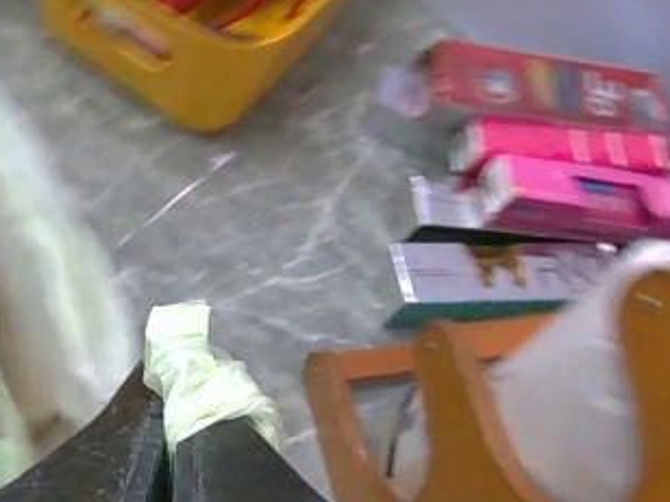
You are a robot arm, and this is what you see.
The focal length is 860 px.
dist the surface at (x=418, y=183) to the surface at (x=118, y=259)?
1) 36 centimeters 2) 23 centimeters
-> 2) 23 centimeters
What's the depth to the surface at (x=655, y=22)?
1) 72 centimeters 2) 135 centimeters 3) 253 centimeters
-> 1) 72 centimeters
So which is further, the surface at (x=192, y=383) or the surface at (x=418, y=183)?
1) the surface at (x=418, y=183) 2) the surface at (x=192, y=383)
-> 1) the surface at (x=418, y=183)
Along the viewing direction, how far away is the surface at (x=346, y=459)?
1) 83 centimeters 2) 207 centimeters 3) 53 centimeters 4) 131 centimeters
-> 3) 53 centimeters
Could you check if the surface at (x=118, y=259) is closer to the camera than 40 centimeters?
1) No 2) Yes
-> 1) No
